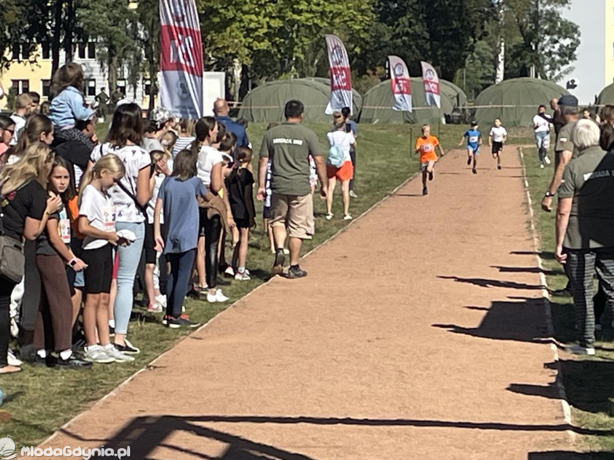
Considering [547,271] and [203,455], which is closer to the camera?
[203,455]

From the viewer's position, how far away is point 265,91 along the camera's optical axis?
6309 centimetres

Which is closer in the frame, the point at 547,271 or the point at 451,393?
the point at 451,393

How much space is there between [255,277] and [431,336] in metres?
4.65

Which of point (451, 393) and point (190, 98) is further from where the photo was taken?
point (190, 98)

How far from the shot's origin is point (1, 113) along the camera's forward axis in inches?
473

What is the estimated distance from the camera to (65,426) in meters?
8.47

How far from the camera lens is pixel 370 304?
1387 centimetres

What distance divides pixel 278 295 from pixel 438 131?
42129mm

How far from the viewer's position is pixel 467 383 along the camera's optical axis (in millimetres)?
9812

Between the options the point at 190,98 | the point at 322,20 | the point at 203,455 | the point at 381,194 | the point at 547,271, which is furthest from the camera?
the point at 322,20

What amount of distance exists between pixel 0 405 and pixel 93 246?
6.13 feet

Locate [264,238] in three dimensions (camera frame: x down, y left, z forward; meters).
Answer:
(0.13, 0.67, 20.22)

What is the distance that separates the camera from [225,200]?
47.9 ft

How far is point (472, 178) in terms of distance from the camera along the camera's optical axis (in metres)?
34.9

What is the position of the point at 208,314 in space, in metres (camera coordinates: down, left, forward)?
(0.88, 1.03, 13.39)

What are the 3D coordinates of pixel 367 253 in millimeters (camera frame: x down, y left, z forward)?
(335, -873, 18531)

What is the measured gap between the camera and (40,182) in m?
9.71

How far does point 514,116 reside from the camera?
65.7m

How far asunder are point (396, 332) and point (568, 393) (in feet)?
9.11

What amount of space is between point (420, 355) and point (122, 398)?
288 centimetres

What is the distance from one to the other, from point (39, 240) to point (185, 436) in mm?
2673

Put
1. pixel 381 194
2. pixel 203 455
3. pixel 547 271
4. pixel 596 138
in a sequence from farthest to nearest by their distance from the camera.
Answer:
pixel 381 194 → pixel 547 271 → pixel 596 138 → pixel 203 455
